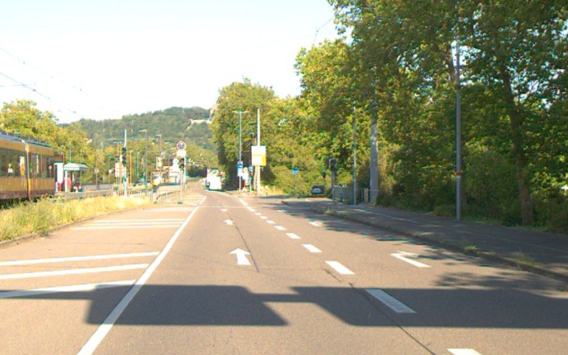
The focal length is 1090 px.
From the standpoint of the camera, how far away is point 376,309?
13.6 metres

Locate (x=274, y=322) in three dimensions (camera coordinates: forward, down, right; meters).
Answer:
(11.97, 1.51, -0.11)

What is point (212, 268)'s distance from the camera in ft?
65.2

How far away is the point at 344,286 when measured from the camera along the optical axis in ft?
54.6

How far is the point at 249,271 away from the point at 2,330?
886 cm

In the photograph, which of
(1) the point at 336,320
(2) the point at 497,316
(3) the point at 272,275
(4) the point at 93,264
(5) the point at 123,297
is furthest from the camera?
(4) the point at 93,264

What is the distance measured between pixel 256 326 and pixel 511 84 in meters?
26.4

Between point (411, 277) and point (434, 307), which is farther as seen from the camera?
point (411, 277)

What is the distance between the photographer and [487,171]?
1670 inches

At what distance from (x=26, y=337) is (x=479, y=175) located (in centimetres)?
3387

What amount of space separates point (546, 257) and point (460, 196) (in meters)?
20.0

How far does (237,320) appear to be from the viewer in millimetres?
12132

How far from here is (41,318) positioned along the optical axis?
1193 cm

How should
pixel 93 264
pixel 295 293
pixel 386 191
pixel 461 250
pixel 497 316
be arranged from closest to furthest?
pixel 497 316, pixel 295 293, pixel 93 264, pixel 461 250, pixel 386 191

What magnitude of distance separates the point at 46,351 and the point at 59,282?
6.61 meters

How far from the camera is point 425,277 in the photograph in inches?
740

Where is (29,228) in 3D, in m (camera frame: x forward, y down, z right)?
(27.66, 1.25, -6.48)

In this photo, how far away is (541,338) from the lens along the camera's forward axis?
11.2 meters

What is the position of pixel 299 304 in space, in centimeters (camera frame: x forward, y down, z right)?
(1390, 154, 20)

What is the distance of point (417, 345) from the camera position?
10611 millimetres

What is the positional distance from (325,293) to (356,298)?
2.00ft

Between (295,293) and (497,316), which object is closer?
(497,316)
